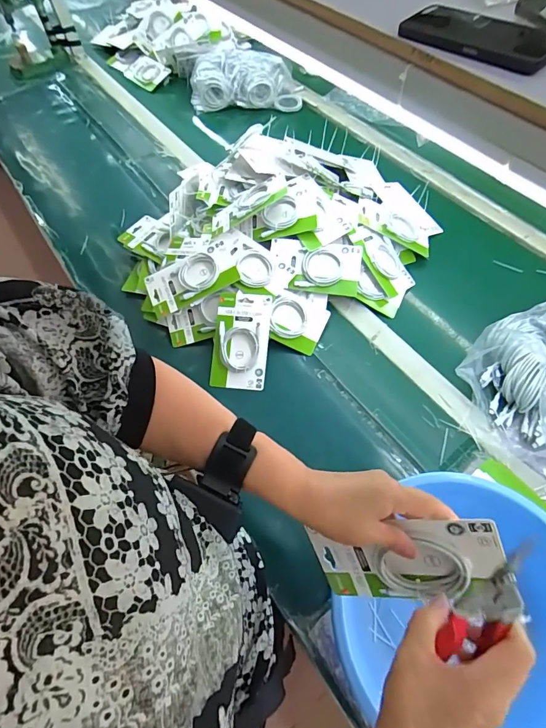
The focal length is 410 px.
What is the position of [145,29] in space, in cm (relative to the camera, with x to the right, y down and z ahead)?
(-43.8, -115.6, 140.1)

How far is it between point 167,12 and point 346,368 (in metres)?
1.468

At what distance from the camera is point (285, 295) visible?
81.4 cm

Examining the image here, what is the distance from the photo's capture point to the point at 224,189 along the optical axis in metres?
0.943

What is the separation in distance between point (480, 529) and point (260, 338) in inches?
19.65

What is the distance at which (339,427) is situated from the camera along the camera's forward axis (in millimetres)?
726

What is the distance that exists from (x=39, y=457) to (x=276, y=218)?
73.7cm

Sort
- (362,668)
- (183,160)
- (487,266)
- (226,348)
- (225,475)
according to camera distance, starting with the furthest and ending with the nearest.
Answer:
1. (183,160)
2. (487,266)
3. (226,348)
4. (362,668)
5. (225,475)

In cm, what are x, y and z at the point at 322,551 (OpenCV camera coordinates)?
(5.3, 19.9, 44.4)

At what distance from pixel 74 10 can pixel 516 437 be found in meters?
2.348

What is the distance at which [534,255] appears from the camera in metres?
0.915

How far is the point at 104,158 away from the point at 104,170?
3.7 cm

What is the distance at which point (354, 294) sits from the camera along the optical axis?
2.715 feet

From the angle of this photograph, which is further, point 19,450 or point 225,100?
point 225,100

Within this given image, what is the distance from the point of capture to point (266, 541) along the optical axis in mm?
626

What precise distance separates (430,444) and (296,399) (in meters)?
0.241

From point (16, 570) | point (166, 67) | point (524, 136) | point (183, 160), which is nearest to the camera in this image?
point (16, 570)

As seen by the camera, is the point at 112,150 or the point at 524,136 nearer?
the point at 524,136

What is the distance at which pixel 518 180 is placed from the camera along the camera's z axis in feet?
1.487

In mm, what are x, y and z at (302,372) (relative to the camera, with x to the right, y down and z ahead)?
(56, 16, 773)

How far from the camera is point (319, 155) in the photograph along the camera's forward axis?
1.052 m

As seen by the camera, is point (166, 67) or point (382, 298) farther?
point (166, 67)

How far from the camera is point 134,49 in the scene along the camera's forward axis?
56.16 inches
